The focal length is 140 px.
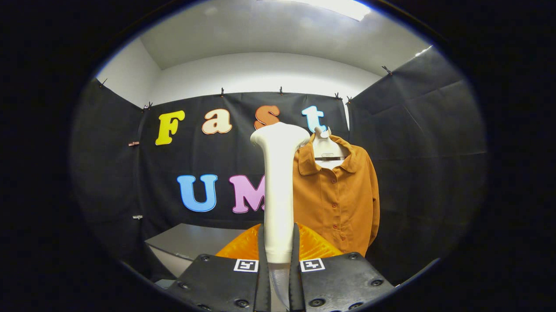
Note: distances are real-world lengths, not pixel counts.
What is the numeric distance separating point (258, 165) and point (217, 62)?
1.455 metres

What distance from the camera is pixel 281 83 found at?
1.269 metres

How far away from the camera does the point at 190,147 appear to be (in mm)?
934

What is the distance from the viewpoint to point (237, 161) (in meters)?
1.003

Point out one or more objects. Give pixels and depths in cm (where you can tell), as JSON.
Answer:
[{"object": "brown shirt", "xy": [336, 195], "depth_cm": 45.7}, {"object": "grey table", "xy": [189, 241], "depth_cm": 39.3}, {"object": "garment steamer", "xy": [278, 187], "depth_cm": 13.4}, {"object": "white hanger", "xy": [325, 147]}]

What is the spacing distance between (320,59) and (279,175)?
2.194 meters

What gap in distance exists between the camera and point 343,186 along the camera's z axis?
0.468m

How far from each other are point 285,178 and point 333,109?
1.406 metres

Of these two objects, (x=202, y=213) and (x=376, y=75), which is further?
(x=376, y=75)

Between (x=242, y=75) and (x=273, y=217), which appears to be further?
(x=242, y=75)

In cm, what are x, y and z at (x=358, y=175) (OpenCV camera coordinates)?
(30.7, 8.2, 48.2)

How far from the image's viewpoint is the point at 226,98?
1089 mm

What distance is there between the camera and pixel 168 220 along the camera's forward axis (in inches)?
30.55

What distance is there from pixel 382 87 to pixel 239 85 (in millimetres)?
1238

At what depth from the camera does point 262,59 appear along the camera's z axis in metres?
1.319

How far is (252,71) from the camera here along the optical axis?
1243mm

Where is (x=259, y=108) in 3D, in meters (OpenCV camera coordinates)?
(-0.153, -0.457, 1.124)

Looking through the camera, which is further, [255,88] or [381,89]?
[255,88]
